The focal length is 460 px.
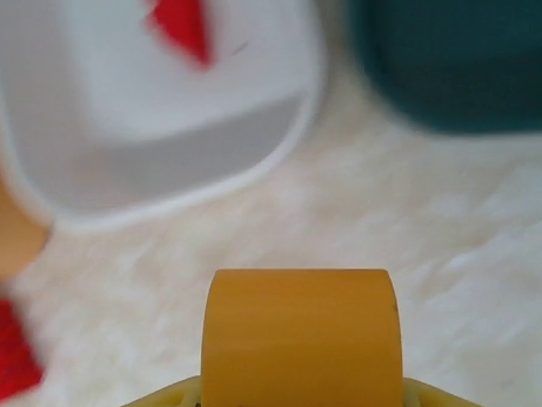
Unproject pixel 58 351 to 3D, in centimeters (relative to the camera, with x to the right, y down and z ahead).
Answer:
(-13.7, 9.5, 29.9)

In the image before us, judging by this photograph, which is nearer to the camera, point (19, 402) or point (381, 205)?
point (381, 205)

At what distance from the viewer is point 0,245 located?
0.823 feet

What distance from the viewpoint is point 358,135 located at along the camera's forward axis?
10.15 inches

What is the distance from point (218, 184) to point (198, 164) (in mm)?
74

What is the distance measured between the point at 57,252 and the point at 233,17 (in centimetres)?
18.3

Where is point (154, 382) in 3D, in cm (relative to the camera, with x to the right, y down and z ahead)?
(-7.1, 11.0, 28.1)

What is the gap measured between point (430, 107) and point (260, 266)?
129 mm

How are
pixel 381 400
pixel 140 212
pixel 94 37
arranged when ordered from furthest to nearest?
1. pixel 94 37
2. pixel 140 212
3. pixel 381 400

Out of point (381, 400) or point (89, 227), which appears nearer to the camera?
point (381, 400)

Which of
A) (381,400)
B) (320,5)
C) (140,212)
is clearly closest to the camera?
(381,400)

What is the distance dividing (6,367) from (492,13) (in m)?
0.34

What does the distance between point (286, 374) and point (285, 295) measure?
0.01 meters

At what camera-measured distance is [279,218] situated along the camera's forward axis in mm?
267

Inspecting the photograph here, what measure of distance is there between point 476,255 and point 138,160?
20.3cm

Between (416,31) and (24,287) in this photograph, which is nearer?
(416,31)

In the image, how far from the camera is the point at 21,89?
255 millimetres

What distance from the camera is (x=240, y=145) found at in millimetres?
271

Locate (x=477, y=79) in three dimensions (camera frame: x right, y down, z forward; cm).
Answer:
(11.0, -6.6, 24.1)

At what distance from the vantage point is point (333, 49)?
0.26 meters

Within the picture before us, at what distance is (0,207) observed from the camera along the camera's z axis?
0.802 ft

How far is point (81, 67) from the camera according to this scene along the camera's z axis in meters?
0.30

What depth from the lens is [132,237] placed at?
0.950 ft
